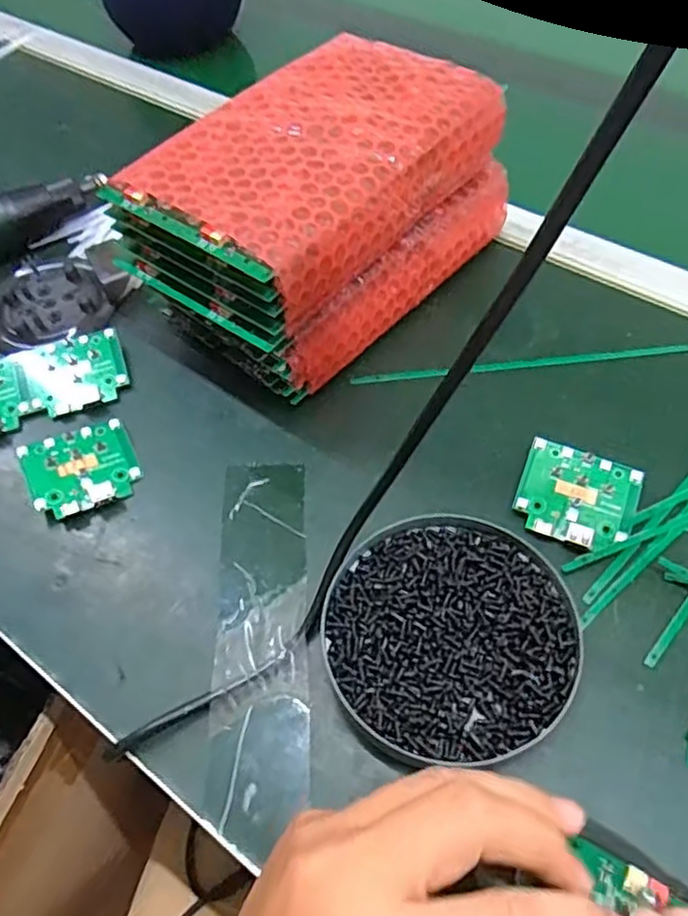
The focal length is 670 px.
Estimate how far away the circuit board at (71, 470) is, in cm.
37.5
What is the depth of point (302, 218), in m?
0.358
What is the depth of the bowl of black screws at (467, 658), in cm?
30.9
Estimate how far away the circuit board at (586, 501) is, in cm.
35.2
